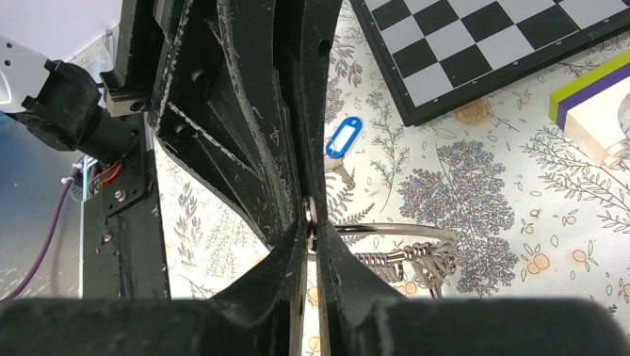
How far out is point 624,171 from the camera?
0.955 feet

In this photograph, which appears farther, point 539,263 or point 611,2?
point 611,2

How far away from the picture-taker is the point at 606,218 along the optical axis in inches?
11.19

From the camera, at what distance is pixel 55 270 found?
517mm

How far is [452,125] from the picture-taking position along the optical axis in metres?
0.36

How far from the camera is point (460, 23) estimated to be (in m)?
0.38

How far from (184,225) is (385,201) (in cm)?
23.1

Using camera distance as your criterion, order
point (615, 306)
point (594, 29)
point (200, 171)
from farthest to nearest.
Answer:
point (594, 29)
point (615, 306)
point (200, 171)

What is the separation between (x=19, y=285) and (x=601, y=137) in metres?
0.65

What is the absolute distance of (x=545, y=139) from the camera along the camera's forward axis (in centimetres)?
32.5

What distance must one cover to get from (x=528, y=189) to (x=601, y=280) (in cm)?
7.8

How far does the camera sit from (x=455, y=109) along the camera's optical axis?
14.56 inches

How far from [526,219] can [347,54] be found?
0.26 meters

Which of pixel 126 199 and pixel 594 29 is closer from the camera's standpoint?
pixel 594 29

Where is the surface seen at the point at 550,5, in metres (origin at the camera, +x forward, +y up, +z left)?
(0.350, 0.150, -0.204)

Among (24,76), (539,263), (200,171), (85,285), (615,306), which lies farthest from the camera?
(85,285)

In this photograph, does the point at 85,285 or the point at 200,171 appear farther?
the point at 85,285

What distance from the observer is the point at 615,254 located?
273 millimetres

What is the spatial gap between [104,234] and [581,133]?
0.51 m

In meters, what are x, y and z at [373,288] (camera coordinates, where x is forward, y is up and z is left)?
(0.085, -0.023, -0.012)

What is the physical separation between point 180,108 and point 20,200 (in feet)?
2.05

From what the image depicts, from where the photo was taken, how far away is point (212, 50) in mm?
146

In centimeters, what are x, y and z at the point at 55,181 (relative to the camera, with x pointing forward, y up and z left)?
(60.7, -0.5, 39.1)
